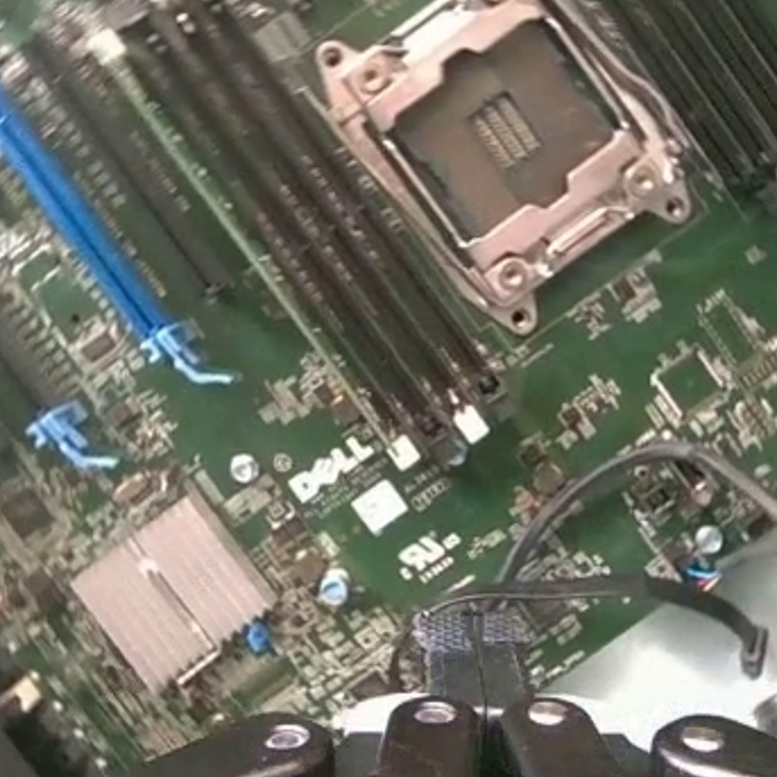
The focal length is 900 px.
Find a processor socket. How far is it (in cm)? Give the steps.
Position in the image: (508, 132)
Opposite edges: (421, 15), (597, 242)
Apparent span = √((597 − 421)² + (242 − 15)²) = 287 px
True span ≈ 8.4 cm
Depth = focal length × true span / apparent span = 900 × 8.4 / 287 = 26.3 cm
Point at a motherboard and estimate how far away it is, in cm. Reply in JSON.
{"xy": [352, 155], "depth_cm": 26.1}
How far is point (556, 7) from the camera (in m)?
0.260
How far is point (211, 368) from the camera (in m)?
0.264
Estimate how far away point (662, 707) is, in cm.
28.7
